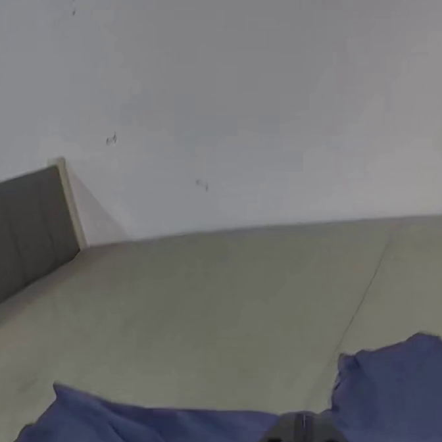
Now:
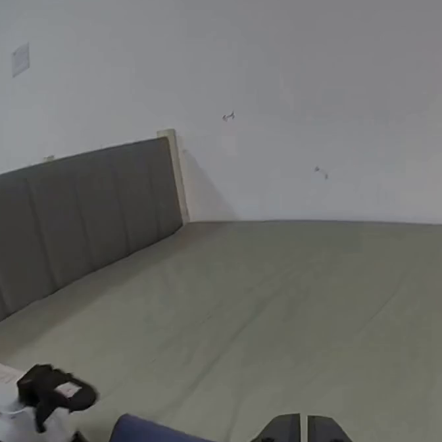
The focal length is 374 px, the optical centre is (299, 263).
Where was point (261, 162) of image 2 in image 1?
[146, 181]
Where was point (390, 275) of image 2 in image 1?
[258, 278]
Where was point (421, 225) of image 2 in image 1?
[302, 225]
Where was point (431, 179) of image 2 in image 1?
[308, 179]
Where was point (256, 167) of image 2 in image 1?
[141, 186]
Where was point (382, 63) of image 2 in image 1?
[250, 71]
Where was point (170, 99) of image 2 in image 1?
[57, 127]
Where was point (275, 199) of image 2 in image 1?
[163, 215]
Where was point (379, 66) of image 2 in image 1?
[247, 74]
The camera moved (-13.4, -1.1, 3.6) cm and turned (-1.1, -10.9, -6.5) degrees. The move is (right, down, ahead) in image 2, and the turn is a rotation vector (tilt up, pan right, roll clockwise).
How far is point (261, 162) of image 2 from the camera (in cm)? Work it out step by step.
Same point in image 1: (146, 181)
Lens distortion: too large to triangulate
Depth by eye ≈ 129.7 cm
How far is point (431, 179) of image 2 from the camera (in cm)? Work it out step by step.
Same point in image 1: (308, 179)
Lens distortion: too large to triangulate
Depth by eye ≈ 111.1 cm
